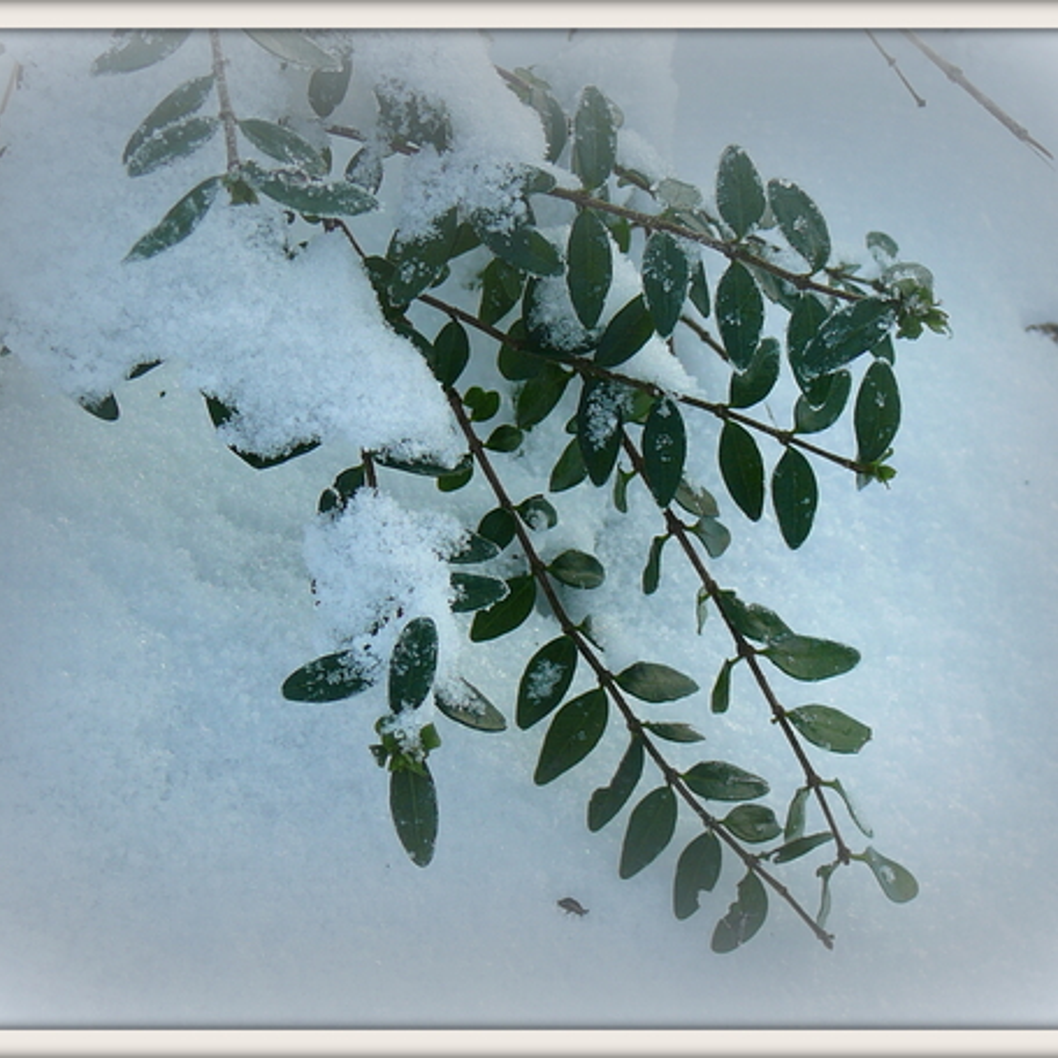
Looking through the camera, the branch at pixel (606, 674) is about 14.1 in away.
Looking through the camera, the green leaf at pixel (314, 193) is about 12.2 in away.
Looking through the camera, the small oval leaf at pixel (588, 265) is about 13.3 in away.
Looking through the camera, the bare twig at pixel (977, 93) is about 16.2 in away.
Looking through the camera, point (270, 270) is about 13.2 in away.
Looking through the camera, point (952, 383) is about 17.7 in away.
